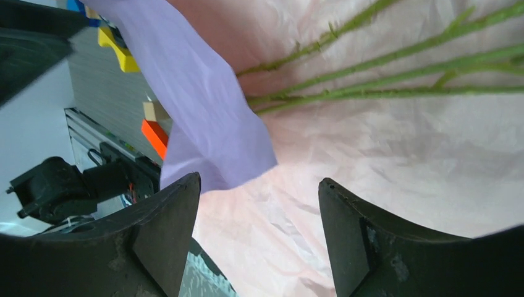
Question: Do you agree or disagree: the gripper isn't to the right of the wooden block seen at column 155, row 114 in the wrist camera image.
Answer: disagree

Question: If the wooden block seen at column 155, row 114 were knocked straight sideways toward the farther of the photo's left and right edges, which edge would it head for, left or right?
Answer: right

